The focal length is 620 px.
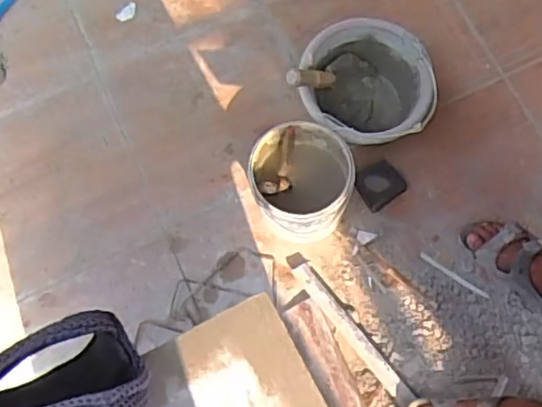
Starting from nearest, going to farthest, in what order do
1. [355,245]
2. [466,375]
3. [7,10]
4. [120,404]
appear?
[120,404]
[466,375]
[355,245]
[7,10]

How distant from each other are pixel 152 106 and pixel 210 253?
326 mm

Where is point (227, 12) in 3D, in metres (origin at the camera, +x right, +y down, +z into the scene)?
(-0.090, -0.405, 1.307)

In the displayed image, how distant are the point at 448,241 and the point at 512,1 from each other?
21.35 inches

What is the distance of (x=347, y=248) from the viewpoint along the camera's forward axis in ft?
3.843

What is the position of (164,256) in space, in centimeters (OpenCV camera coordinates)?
(-19.7, 9.8, 117.9)

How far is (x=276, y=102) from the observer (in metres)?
1.261

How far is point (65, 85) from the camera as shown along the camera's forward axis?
1.277 meters

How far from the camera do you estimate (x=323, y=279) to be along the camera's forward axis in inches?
45.77

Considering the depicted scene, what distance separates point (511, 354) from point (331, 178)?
1.458 ft

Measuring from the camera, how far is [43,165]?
1225 mm

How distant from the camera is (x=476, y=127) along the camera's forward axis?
1.231 m

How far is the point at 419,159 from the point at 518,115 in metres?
0.228

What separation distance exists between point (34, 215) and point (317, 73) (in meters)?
0.601

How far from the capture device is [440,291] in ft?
3.740

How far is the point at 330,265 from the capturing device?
116.7 centimetres

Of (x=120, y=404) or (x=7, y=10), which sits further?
(x=7, y=10)

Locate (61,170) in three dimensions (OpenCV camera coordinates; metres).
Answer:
(-0.404, -0.064, 1.225)

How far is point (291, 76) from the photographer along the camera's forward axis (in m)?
1.053

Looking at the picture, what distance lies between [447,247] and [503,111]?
1.033ft

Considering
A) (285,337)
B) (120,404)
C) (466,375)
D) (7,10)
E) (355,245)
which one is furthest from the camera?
(7,10)

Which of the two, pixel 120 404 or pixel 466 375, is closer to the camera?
pixel 120 404

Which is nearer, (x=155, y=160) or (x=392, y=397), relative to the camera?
(x=392, y=397)
